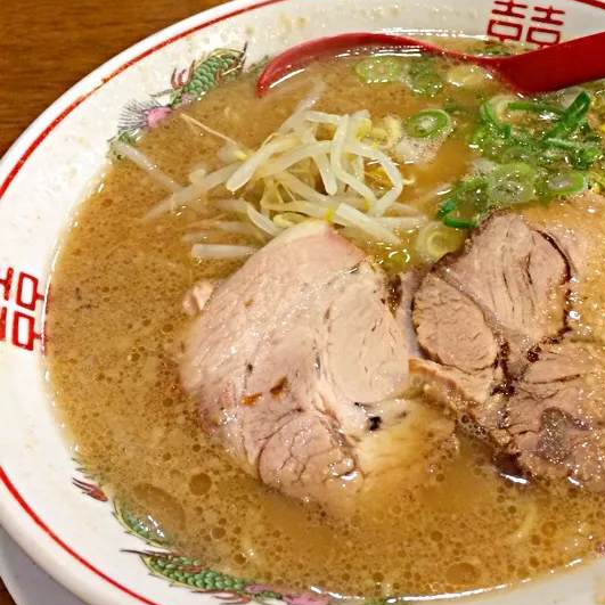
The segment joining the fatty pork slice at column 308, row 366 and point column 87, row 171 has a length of 9 cm.
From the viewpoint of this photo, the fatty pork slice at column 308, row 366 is 29 cm away.
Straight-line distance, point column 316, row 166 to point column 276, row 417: 8 cm.
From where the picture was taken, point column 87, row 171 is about 34 cm away.
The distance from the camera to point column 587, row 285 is 31 cm.
